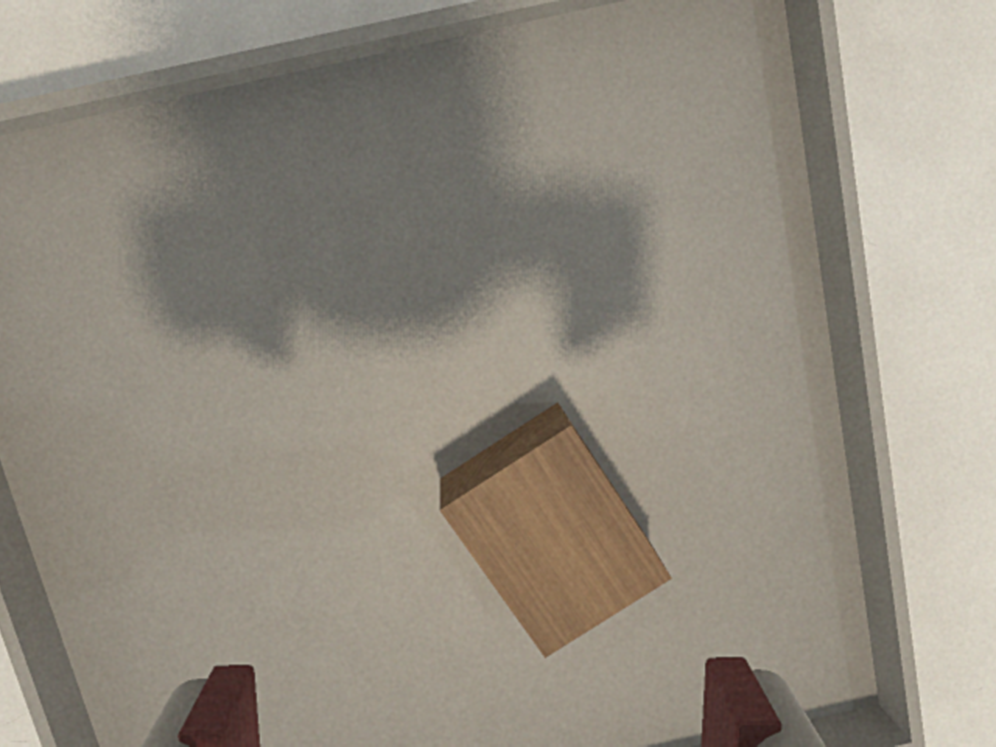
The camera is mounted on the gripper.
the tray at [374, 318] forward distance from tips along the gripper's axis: 14 cm
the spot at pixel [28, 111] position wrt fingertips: 12 cm to the left; 11 cm up; 12 cm forward
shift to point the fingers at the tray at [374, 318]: 3 cm to the left; 4 cm up
